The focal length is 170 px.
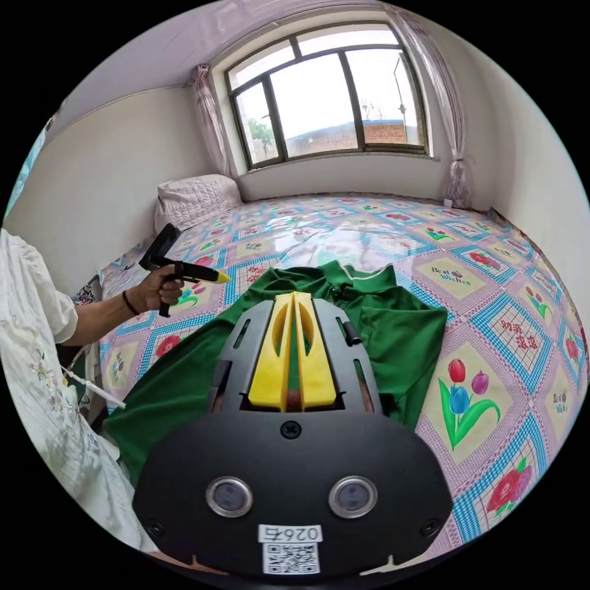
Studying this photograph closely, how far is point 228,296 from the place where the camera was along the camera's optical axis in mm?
620

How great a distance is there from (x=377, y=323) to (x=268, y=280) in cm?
36.0

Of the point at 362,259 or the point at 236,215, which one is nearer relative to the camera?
the point at 362,259

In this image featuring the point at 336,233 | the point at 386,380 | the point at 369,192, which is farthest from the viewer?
the point at 369,192

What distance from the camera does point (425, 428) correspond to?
202 millimetres

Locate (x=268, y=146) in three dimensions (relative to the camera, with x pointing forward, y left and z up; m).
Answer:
(2.020, 0.415, 2.329)

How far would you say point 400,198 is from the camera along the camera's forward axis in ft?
4.689

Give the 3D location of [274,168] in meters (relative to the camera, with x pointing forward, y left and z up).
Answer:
(1.919, 0.288, 1.749)

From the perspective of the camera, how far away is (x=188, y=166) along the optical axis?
6.656 feet

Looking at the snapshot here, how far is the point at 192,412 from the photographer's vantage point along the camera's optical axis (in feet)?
0.888

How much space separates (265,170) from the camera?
199.7 centimetres

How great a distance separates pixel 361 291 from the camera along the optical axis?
0.490 m

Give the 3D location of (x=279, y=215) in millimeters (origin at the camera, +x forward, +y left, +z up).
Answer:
(1382, 137, 716)

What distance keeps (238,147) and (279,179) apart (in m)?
1.082

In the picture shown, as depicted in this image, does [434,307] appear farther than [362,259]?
No

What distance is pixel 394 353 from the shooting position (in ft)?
1.054

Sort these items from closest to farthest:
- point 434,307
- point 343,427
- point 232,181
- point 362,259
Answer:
point 343,427
point 434,307
point 362,259
point 232,181

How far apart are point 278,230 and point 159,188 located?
1.989 m

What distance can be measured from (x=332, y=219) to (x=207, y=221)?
5.670ft

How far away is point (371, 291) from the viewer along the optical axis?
1.601 feet

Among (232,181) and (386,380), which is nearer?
(386,380)

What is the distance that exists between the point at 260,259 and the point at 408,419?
801mm

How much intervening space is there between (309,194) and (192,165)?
208.9 centimetres
